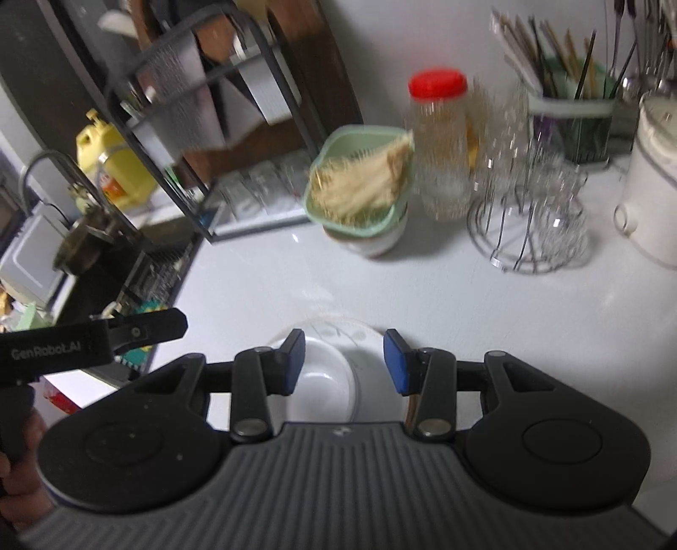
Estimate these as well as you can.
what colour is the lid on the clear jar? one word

red

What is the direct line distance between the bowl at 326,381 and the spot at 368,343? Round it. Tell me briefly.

Around 6 cm, point to point.

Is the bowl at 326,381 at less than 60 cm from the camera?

Yes

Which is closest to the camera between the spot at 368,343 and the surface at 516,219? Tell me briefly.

The spot at 368,343 is closer to the camera.

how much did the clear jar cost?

can't tell from a photo

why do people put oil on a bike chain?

it cuts down friction and helps keep the chain from rusting.

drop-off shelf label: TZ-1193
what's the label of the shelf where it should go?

TZ-1193

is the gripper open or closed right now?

it's open

